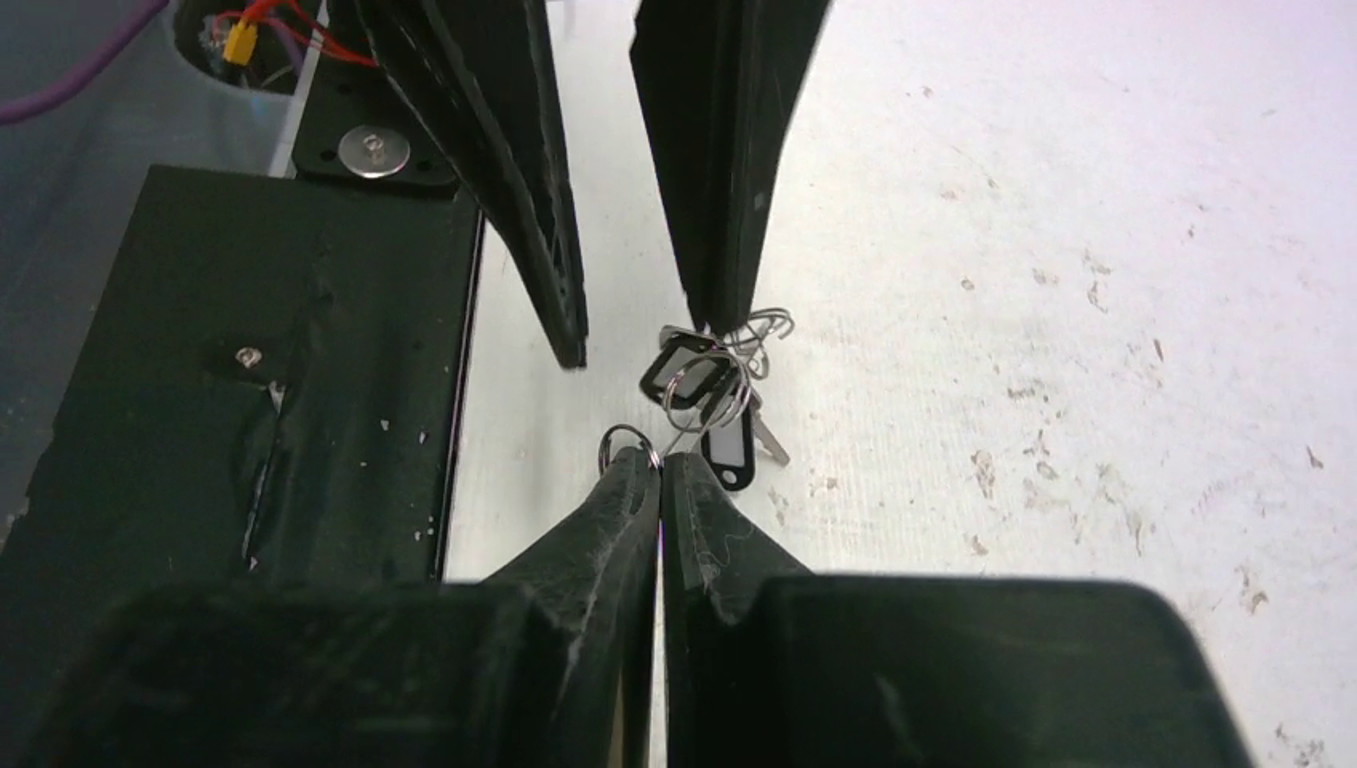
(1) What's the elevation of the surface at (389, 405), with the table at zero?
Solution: 0.0 inches
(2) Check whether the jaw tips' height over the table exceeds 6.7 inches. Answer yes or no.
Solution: no
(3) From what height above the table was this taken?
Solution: 10.3 inches
